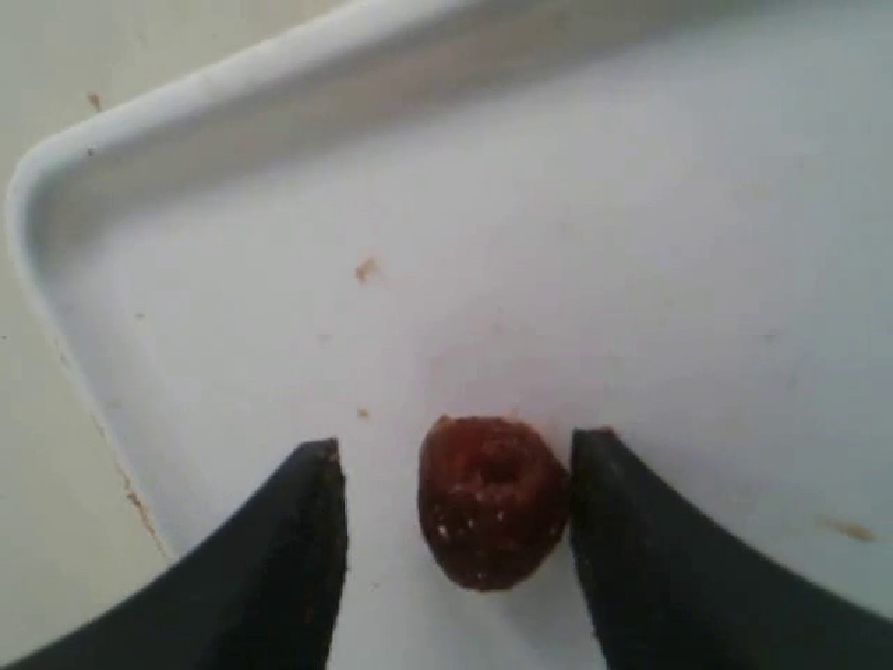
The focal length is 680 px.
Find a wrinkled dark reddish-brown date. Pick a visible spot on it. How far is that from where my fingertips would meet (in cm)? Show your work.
Where the fingertips would meet: pixel (454, 486), depth ≈ 12.0 cm
Wrinkled dark reddish-brown date: pixel (493, 503), depth ≈ 11.2 cm
Forward = object depth - fingertip depth = 11.2 - 12.0 = -0.8 cm
Right of the fingertips ≈ 0.6 cm
Down from the fingertips ≈ 0.1 cm
Distance = sqrt(forward^2 + right^2 + down^2) = sqrt((-0.8)^2 + 0.6^2 + 0.1^2) = 1.0 cm
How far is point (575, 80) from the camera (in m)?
0.103
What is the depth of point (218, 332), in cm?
15.6
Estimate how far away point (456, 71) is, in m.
0.110
